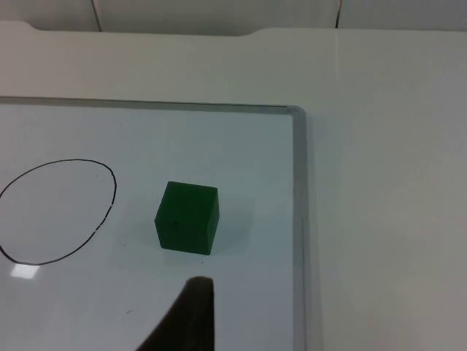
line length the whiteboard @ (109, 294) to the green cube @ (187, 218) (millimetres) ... 100
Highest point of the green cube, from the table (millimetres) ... 53
